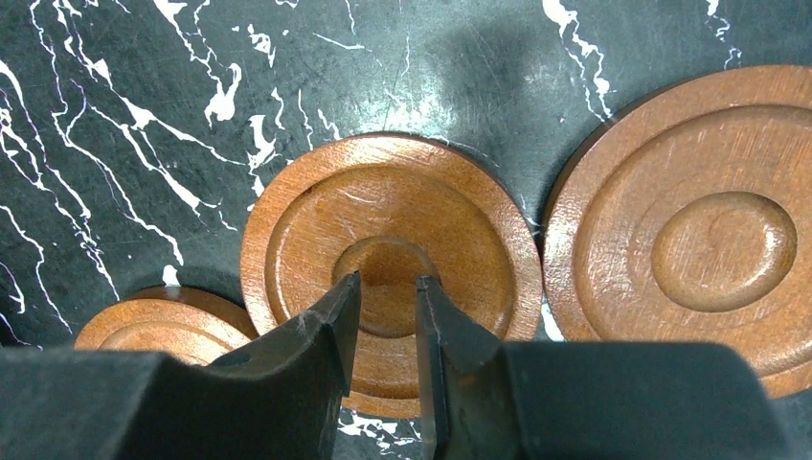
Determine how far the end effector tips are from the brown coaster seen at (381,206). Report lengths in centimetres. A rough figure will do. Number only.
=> 3
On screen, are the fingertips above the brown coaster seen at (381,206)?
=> no
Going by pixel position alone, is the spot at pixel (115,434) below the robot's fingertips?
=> yes
